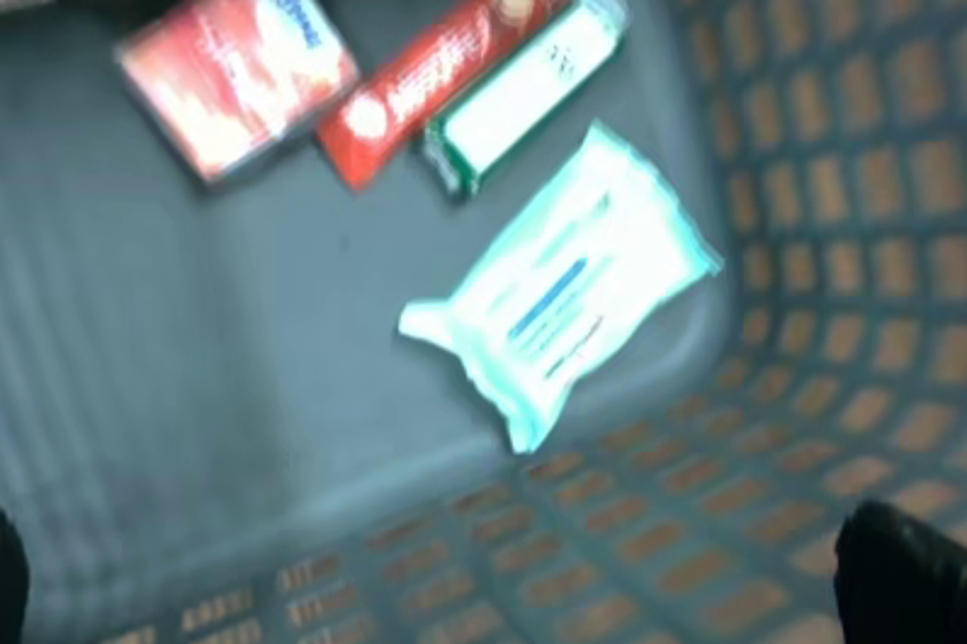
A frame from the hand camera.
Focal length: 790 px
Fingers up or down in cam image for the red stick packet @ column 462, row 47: up
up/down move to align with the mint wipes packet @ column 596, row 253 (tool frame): 2.7 in down
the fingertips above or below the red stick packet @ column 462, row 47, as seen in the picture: below
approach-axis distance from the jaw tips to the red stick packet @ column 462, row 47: 10.4 in
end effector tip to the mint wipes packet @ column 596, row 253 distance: 9.9 in
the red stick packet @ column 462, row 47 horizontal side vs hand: right
